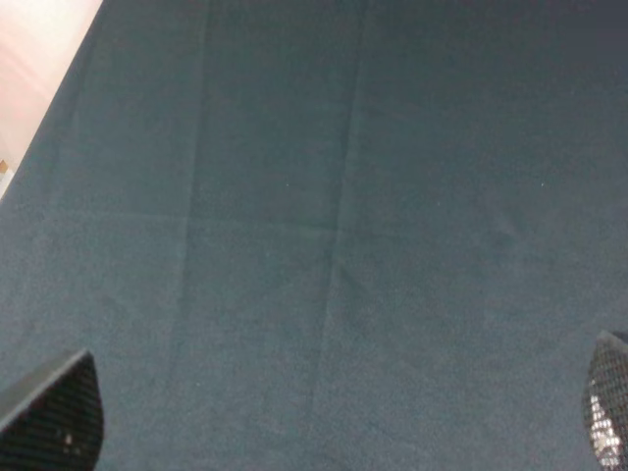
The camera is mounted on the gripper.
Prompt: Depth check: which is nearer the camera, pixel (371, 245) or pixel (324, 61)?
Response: Pixel (371, 245)

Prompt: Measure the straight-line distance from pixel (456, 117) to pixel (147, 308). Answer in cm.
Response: Approximately 27.8 cm

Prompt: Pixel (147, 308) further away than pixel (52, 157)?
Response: No

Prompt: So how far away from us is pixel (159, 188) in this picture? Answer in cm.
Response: Approximately 46.4 cm

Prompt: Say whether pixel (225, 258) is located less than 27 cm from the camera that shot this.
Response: No

